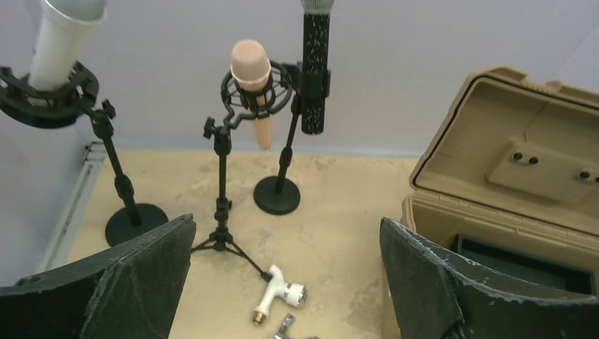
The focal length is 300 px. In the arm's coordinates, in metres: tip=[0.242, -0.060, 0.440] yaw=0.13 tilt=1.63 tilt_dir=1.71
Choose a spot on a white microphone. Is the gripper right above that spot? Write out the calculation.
White microphone: pixel (60, 35)
Spot straight below the gripper: below the image
Gap right in the image ≈ -0.223 m
Gap up in the image ≈ 0.208 m
Image right, in the arm's axes = (cos(yaw), sin(yaw)) = (cos(0.13), sin(0.13)) = (0.992, 0.130)
Image up, in the arm's axes = (-sin(yaw), cos(yaw)) = (-0.130, 0.992)
Move = gap right · image right + gap up · image up = -0.223 · (0.992, 0.130) + 0.208 · (-0.130, 0.992) = (-0.248, 0.177) m
New position = tip + move = (0.242, -0.060) + (-0.248, 0.177) = (-0.006, 0.117) m
Distance to move = √((-0.248)² + 0.177²) = 0.305 m
Lined up (within 0.02 m)? 0.305 ≥ 0.02, so no
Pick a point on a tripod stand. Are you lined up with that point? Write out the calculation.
Tripod stand: pixel (222, 212)
Spot straight below the gripper: below the image
Gap right in the image ≈ -0.070 m
Gap up in the image ≈ 0.208 m
Image right, in the arm's axes = (cos(yaw), sin(yaw)) = (cos(0.13), sin(0.13)) = (0.992, 0.130)
Image up, in the arm's axes = (-sin(yaw), cos(yaw)) = (-0.130, 0.992)
Move = gap right · image right + gap up · image up = -0.070 · (0.992, 0.130) + 0.208 · (-0.130, 0.992) = (-0.096, 0.197) m
New position = tip + move = (0.242, -0.060) + (-0.096, 0.197) = (0.146, 0.137) m
Distance to move = √((-0.096)² + 0.197²) = 0.219 m
Lined up (within 0.02 m)? 0.219 ≥ 0.02, so no
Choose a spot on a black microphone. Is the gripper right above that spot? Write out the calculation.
Black microphone: pixel (315, 70)
Spot straight below the gripper: below the image
Gap right in the image ≈ 0.042 m
Gap up in the image ≈ 0.343 m
Image right, in the arm's axes = (cos(yaw), sin(yaw)) = (cos(0.13), sin(0.13)) = (0.992, 0.130)
Image up, in the arm's axes = (-sin(yaw), cos(yaw)) = (-0.130, 0.992)
Move = gap right · image right + gap up · image up = 0.042 · (0.992, 0.130) + 0.343 · (-0.130, 0.992) = (-0.003, 0.346) m
New position = tip + move = (0.242, -0.060) + (-0.003, 0.346) = (0.239, 0.286) m
Distance to move = √((-0.003)² + 0.346²) = 0.346 m
Lined up (within 0.02 m)? 0.346 ≥ 0.02, so no
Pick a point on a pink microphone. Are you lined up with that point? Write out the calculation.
Pink microphone: pixel (252, 78)
Spot straight below the gripper: below the image
Gap right in the image ≈ -0.043 m
Gap up in the image ≈ 0.257 m
Image right, in the arm's axes = (cos(yaw), sin(yaw)) = (cos(0.13), sin(0.13)) = (0.992, 0.130)
Image up, in the arm's axes = (-sin(yaw), cos(yaw)) = (-0.130, 0.992)
Move = gap right · image right + gap up · image up = -0.043 · (0.992, 0.130) + 0.257 · (-0.130, 0.992) = (-0.076, 0.249) m
New position = tip + move = (0.242, -0.060) + (-0.076, 0.249) = (0.166, 0.189) m
Distance to move = √((-0.076)² + 0.249²) = 0.260 m
Lined up (within 0.02 m)? 0.260 ≥ 0.02, so no
